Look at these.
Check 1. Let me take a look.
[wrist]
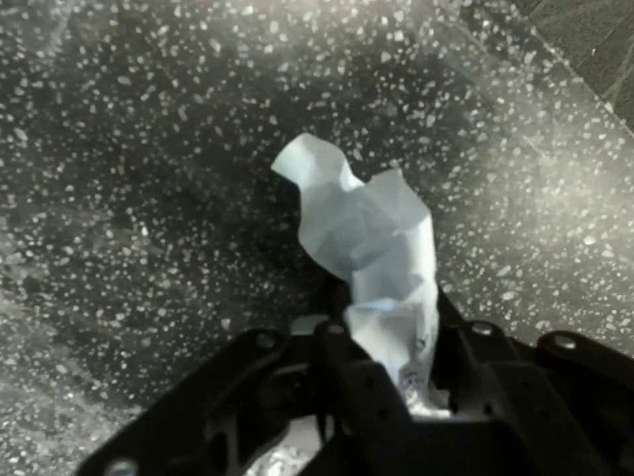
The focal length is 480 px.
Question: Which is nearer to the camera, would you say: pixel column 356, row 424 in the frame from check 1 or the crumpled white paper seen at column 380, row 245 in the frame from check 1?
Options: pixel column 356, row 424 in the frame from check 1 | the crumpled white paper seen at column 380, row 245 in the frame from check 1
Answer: pixel column 356, row 424 in the frame from check 1

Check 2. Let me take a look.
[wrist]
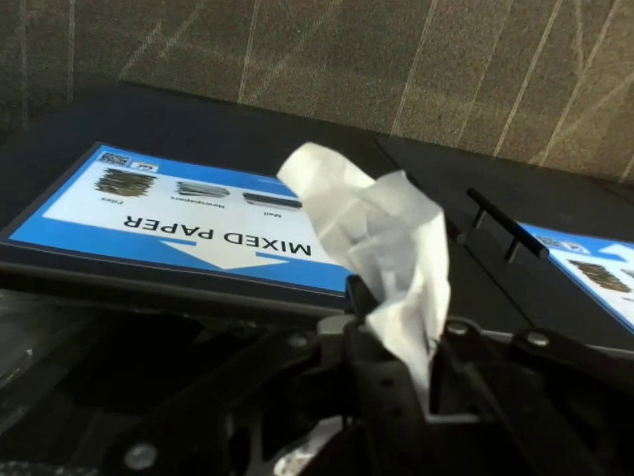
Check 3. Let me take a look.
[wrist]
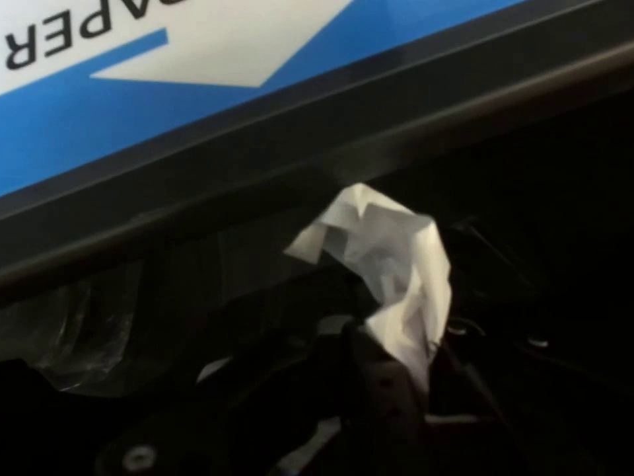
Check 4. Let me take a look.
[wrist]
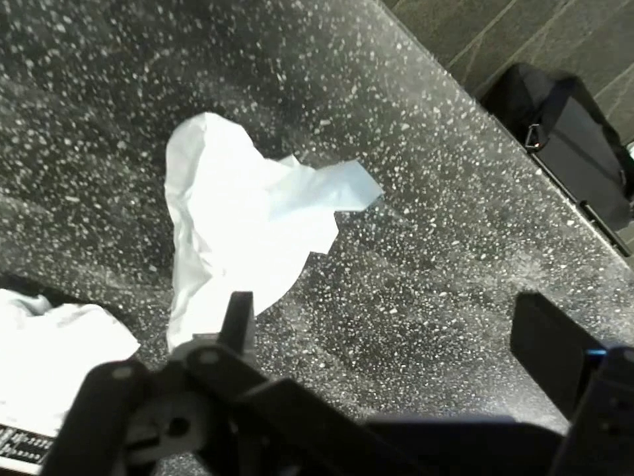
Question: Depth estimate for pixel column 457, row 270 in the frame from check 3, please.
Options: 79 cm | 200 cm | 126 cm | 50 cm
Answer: 50 cm

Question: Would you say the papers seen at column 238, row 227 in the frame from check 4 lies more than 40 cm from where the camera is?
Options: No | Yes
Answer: No

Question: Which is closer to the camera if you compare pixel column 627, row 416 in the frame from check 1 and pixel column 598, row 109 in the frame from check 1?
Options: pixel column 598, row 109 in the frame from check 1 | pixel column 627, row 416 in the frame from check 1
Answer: pixel column 627, row 416 in the frame from check 1

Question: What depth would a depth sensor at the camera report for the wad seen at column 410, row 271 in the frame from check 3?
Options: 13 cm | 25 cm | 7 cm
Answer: 13 cm

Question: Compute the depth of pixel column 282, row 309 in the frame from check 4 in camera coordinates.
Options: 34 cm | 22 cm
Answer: 34 cm

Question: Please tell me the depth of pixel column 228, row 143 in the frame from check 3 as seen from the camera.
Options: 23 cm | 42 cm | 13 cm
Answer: 13 cm

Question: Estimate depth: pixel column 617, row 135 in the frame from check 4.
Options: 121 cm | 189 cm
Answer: 121 cm

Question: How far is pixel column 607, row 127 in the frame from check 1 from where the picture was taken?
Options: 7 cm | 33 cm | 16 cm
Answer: 16 cm

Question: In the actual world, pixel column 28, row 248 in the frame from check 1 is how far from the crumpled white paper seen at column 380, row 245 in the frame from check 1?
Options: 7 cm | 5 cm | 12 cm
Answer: 12 cm

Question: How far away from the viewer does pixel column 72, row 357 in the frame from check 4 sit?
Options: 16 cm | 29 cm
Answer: 29 cm

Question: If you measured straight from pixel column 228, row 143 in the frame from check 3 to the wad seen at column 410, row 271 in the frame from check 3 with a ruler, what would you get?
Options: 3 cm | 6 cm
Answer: 6 cm

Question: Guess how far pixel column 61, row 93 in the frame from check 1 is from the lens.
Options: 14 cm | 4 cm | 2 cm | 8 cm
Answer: 14 cm

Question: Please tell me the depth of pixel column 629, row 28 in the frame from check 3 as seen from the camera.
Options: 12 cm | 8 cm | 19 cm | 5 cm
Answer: 12 cm

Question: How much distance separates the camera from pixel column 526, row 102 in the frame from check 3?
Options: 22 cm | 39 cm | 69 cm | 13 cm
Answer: 13 cm

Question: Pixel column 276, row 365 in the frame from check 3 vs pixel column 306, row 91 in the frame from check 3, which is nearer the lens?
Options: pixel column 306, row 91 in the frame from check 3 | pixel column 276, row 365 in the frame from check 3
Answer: pixel column 276, row 365 in the frame from check 3

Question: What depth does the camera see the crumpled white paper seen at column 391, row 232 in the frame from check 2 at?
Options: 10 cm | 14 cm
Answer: 14 cm

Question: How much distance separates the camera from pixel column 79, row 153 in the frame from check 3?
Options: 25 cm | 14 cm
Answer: 14 cm

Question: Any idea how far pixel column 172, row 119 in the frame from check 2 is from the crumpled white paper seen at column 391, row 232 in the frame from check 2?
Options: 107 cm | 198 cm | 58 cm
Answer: 58 cm

